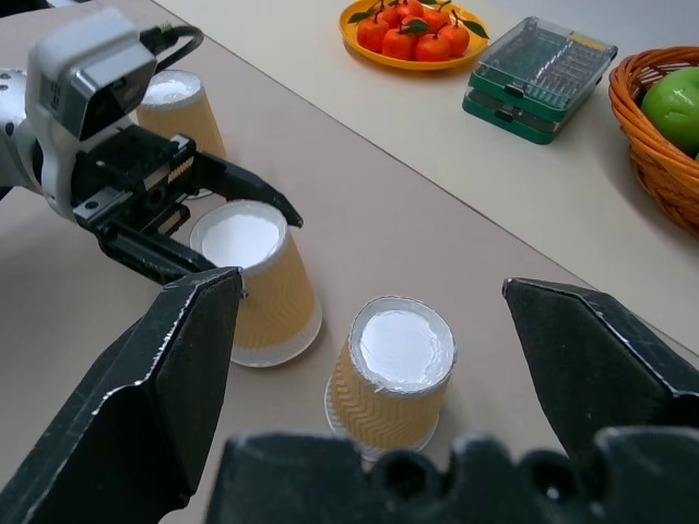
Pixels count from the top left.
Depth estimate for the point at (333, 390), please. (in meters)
0.244 m
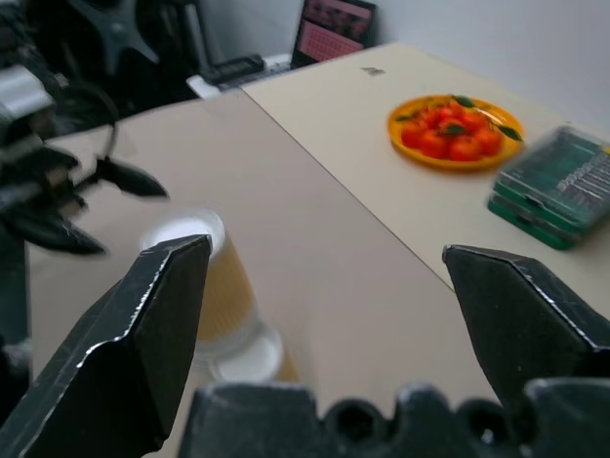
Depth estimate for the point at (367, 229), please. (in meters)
0.463 m
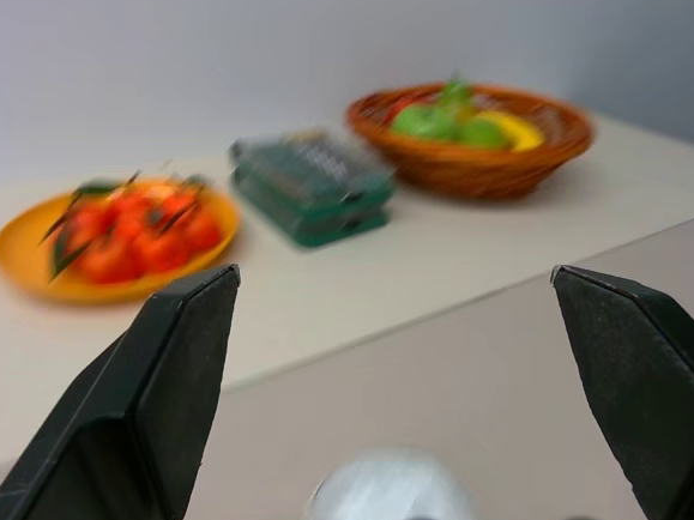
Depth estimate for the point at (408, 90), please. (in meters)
0.663 m
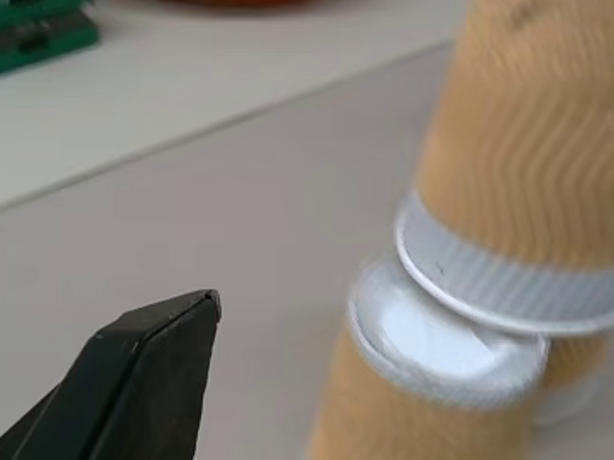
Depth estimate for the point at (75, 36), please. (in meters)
0.457 m
